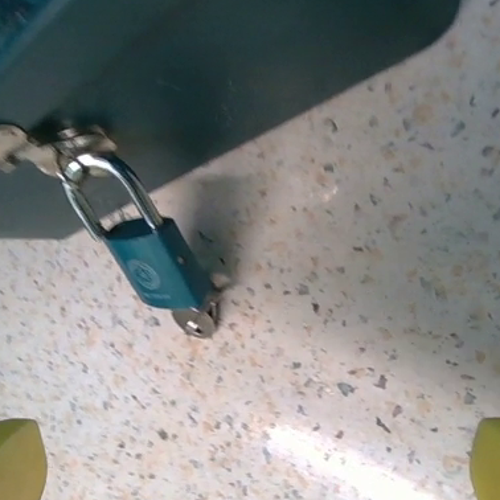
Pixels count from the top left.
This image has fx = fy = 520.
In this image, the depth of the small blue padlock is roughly 134 millimetres.
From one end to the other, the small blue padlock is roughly 61 millimetres.
